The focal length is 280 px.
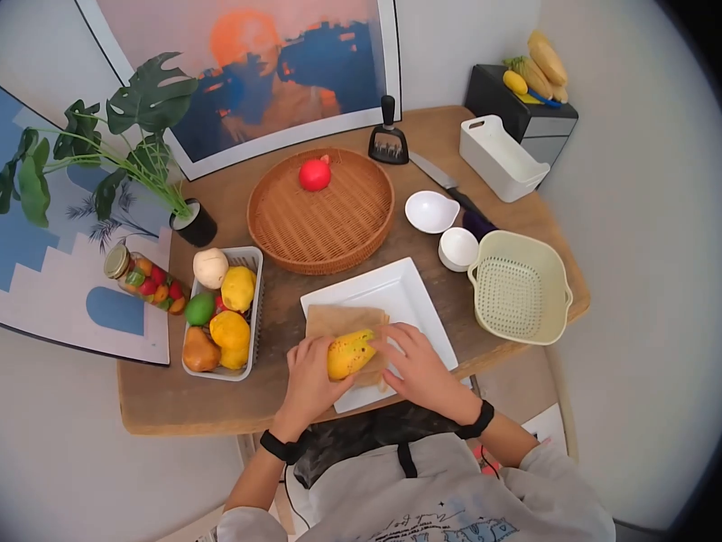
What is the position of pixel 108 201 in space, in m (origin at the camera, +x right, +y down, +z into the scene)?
(-0.600, -0.175, 0.443)

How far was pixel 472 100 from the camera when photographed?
0.729 m

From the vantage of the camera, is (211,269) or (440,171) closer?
(211,269)

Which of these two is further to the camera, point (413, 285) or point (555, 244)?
point (555, 244)

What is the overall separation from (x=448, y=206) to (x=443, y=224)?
49mm

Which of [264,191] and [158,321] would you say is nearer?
[158,321]

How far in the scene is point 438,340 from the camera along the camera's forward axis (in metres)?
0.495

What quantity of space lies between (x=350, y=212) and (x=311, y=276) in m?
0.177

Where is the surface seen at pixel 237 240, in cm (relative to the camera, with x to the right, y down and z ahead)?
(-31.1, -7.9, 64.7)

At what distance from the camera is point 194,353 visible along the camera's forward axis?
0.406 meters

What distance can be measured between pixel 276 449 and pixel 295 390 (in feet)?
0.319

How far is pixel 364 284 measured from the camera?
539mm

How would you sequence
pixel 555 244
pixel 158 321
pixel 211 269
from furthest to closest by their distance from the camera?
pixel 555 244
pixel 158 321
pixel 211 269

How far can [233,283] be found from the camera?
1.525 feet

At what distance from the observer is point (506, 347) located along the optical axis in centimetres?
49.3

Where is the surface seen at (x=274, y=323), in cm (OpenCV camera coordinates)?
(-17.7, 10.9, 54.3)

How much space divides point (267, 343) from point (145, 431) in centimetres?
41.8

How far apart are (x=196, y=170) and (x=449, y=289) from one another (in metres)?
0.787

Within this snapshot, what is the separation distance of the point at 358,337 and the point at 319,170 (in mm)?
408

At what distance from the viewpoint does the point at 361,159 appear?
26.89 inches

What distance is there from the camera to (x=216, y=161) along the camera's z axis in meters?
0.707

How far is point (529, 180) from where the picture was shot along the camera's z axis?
574 mm

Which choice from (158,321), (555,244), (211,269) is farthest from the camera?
(555,244)
